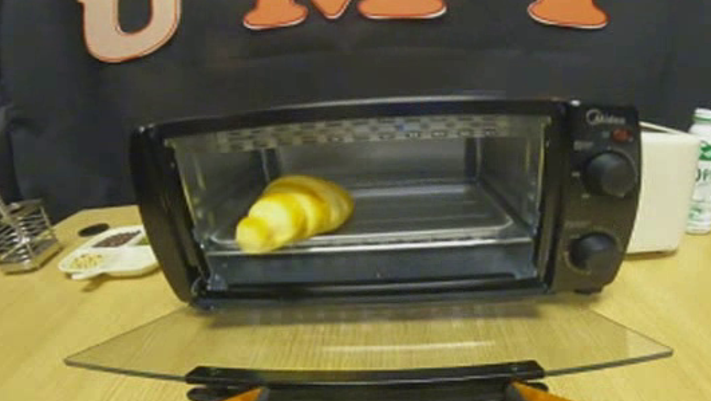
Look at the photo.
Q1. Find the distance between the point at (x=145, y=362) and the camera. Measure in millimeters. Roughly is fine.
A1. 300

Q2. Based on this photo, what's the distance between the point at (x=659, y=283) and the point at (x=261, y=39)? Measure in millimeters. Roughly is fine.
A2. 780

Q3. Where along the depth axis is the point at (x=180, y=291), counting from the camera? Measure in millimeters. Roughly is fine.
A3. 343

